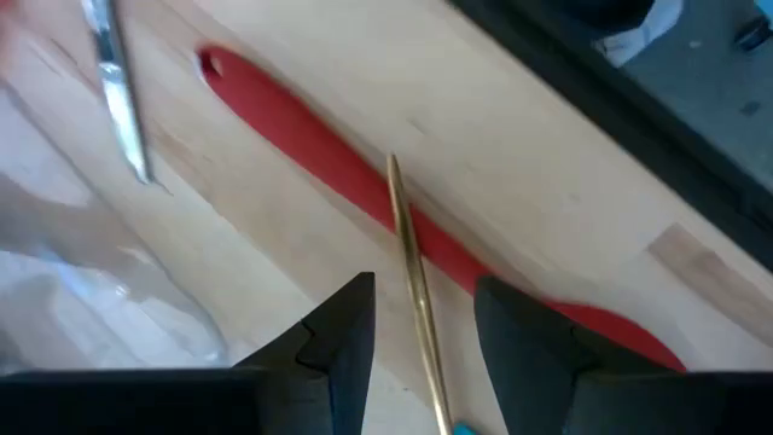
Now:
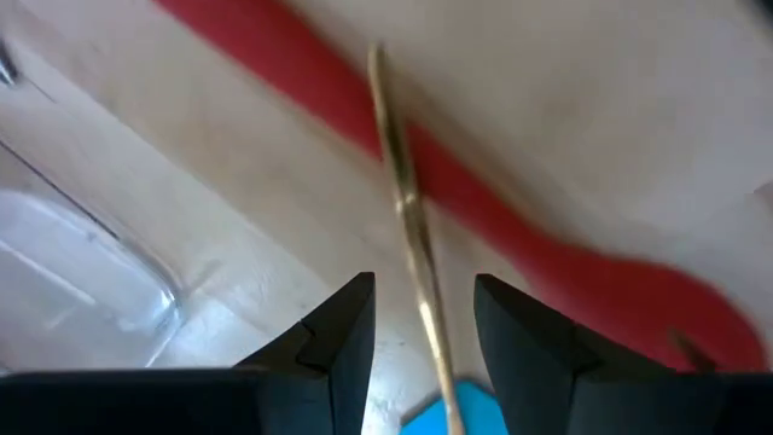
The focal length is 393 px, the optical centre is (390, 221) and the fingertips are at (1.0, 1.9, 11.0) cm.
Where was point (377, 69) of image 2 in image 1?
[393, 169]
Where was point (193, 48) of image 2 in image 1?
[274, 160]
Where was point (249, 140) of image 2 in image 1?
[303, 222]
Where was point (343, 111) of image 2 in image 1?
[370, 201]
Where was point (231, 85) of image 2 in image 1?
[296, 184]
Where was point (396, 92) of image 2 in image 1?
[405, 187]
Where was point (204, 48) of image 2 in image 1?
[281, 160]
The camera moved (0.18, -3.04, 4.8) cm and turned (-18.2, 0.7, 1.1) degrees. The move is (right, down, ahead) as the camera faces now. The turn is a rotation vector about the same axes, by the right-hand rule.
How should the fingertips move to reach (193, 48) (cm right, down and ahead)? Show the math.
Same point in image 1: (274, 160)
Lens distortion: small
Without the rotation = (274, 160) rotated by (18.2, -0.7, -1.1) degrees = (253, 23)
Disparity in x = 253 − 193 = 60 px
Pixels from centre = 253 − 390 = -137 px
Depth = (focal length × move right − pixels from centre × move ahead) / disparity = (393 × 0.18 − (-137) × 4.8) / 60 = (70.74 − (-657.6)) / 60 = 728.34 / 60 = 12.1 cm
Right of the camera = (x − centre x) × depth / focal length = (193 − 390) × 12.1 / 393 = -6.1 cm
Down from the camera = (y − centre y) × depth / focal length = (48 − 221) × 12.1 / 393 = -5.3 cm
Offset = (right, down, depth) − fingertips = (-6.1, -5.3, 12.1) − (1.0, 1.9, 11.0) = (-7.1, -7.2, 1.1) cm
If I closed now, would that point be between the fingertips? no
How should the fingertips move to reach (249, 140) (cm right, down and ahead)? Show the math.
Same point in image 1: (303, 222)
Lens distortion: small
Without the rotation = (303, 222) rotated by (18.2, -0.7, -1.1) degrees = (292, 95)
Disparity in y = 95 − 140 = -45 px
Pixels from centre = 95 − 221 = -126 px
Depth = (focal length × move down − pixels from centre × move ahead) / disparity = (393 × (-3.04) − (-126) × 4.8) / (-45) = (-1194.72 − (-604.8)) / (-45) = -589.92 / (-45) = 13.1 cm
Right of the camera = (x − centre x) × depth / focal length = (249 − 390) × 13.1 / 393 = -4.7 cm
Down from the camera = (y − centre y) × depth / focal length = (140 − 221) × 13.1 / 393 = -2.7 cm
Offset = (right, down, depth) − fingertips = (-4.7, -2.7, 13.1) − (1.0, 1.9, 11.0) = (-5.7, -4.6, 2.1) cm
If I closed now, would that point be between the fingertips? no
